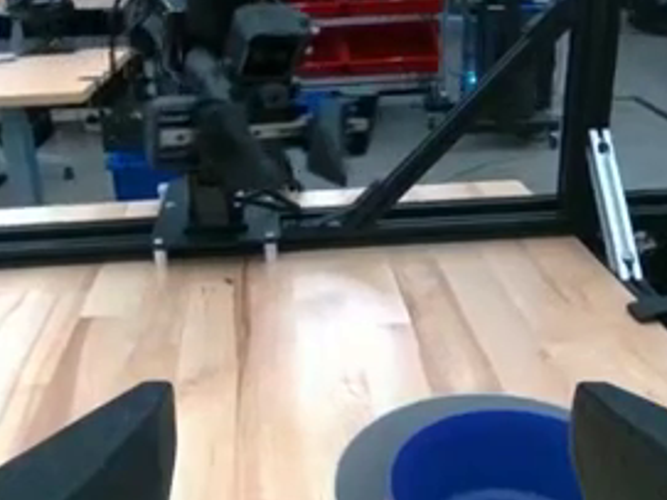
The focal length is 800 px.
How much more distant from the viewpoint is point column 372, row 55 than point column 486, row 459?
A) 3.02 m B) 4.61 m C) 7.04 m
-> B) 4.61 m
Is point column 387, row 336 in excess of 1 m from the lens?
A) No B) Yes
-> A) No
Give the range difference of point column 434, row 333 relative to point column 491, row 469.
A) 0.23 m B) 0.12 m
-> A) 0.23 m
